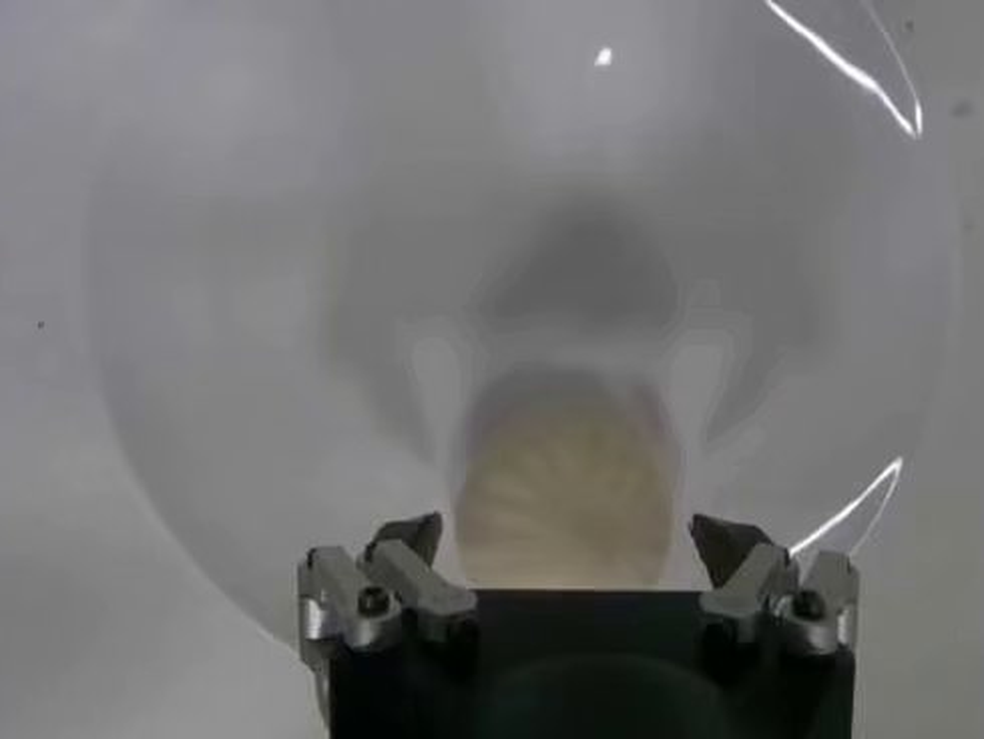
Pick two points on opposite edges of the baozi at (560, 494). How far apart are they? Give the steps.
Actual size ≈ 8.4 cm
Edge pixels: (460, 494), (669, 494)
Size in the image = 669 - 460 = 209 px
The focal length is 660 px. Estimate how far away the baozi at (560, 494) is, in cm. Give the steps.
Distance from the camera = focal length * actual size / size in the image = 660 * 8.4 / 209 = 26.5 cm
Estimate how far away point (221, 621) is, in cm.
25.5
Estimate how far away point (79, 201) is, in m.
0.24
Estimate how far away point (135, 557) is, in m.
0.25
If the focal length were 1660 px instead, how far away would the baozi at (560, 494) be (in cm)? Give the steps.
Distance from the camera = focal length * actual size / size in the image = 1660 * 8.4 / 209 = 66.7 cm
